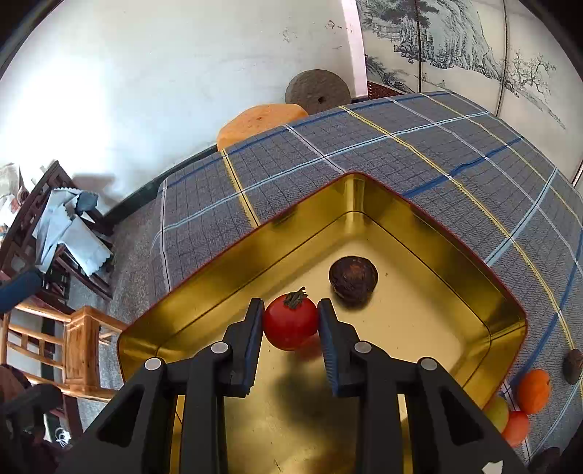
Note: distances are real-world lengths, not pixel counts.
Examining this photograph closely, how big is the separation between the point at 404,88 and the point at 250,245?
1.45 meters

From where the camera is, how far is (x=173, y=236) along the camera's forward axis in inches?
9.28

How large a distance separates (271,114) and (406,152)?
0.66m

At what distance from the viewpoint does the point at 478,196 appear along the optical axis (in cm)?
17.9

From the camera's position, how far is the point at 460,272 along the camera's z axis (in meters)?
0.12

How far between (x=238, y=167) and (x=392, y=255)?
0.738 feet

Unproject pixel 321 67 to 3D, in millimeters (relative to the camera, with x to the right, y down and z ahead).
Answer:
(211, -1222, 1145)

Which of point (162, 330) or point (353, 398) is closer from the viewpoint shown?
point (353, 398)

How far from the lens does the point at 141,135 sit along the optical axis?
3.563ft

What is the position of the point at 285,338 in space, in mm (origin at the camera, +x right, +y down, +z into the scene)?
(-2, 44, 104)

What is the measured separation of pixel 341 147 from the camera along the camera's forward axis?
26.2 cm

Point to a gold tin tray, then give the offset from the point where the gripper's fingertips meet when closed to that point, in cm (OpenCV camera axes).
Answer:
(429, 233), offset (9.3, -4.6, 0.2)

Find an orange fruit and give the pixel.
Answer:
(533, 391)

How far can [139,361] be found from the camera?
0.423 feet

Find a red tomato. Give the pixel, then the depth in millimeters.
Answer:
[289,323], 104 millimeters

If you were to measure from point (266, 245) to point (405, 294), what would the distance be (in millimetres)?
110

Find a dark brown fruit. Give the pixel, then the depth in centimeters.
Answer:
(353, 279), 14.3 centimeters

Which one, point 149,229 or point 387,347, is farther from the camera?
point 149,229

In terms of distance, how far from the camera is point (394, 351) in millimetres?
130

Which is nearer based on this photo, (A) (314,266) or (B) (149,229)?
(A) (314,266)

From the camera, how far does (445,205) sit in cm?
18.4
